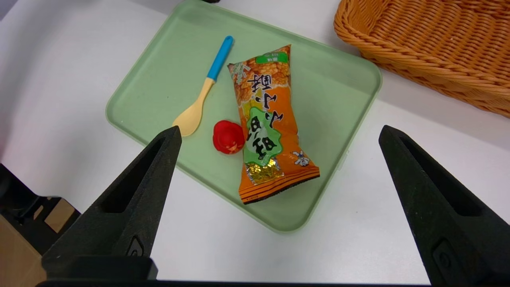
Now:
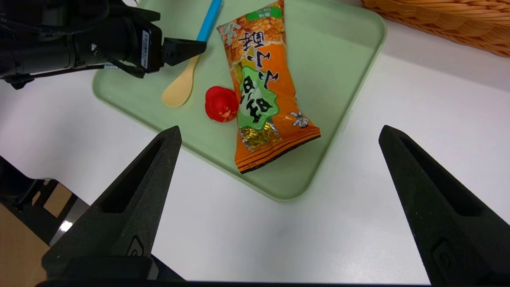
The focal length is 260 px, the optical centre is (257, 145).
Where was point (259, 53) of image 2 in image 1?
[266, 95]
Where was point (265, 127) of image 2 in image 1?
[269, 164]
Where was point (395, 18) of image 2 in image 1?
[389, 68]
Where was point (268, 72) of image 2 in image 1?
[274, 113]
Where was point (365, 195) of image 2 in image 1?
[358, 231]
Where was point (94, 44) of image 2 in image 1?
moved
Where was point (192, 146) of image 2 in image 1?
[197, 174]
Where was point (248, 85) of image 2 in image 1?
[255, 124]
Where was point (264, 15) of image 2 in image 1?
[272, 59]
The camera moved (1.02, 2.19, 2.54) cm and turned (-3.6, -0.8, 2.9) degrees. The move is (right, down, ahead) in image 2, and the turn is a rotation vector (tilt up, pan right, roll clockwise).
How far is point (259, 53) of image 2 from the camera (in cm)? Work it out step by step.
In image 1: (266, 95)
Lens distortion: small
With the camera's turn undone = (266, 95) rotated by (3.6, 0.8, -2.9) degrees = (267, 77)
Disparity in y = 77 - 53 = 24 px
Pixels from centre = 77 - 145 = -68 px
Depth = (focal length × move down - pixels from centre × move ahead) / disparity = (260 × 2.19 - (-68) × 2.54) / 24 = (569.4 - (-172.72)) / 24 = 742.12 / 24 = 30.9 cm
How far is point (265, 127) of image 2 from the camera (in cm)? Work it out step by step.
In image 1: (269, 164)
Lens distortion: small
With the camera's turn undone = (269, 164) rotated by (3.6, 0.8, -2.9) degrees = (273, 147)
Disparity in y = 147 - 127 = 20 px
Pixels from centre = 147 - 145 = 2 px
Depth = (focal length × move down - pixels from centre × move ahead) / disparity = (260 × 2.19 - 2 × 2.54) / 20 = (569.4 - 5.08) / 20 = 564.32 / 20 = 28.2 cm
